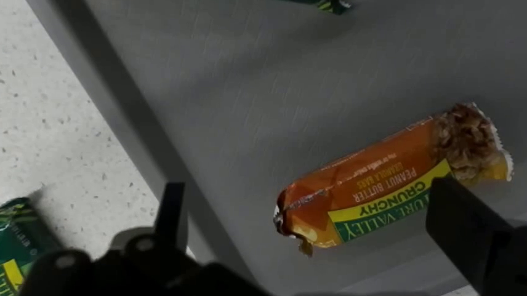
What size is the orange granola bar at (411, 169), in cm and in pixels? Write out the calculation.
Physical size ≈ 12.3 cm
Edge pixels: (274, 222), (499, 136)
Size in pixels = √((499 − 274)² + (222 − 136)²) = 241 px
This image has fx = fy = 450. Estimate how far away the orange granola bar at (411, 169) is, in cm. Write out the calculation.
Depth = focal length × physical size / size in pixels = 450 × 12.3 / 241 = 23.0 cm
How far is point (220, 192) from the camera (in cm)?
26.6
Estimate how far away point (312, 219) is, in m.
0.244
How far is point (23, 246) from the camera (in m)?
0.257
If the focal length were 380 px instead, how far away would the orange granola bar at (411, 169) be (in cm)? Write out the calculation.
Depth = focal length × physical size / size in pixels = 380 × 12.3 / 241 = 19.4 cm
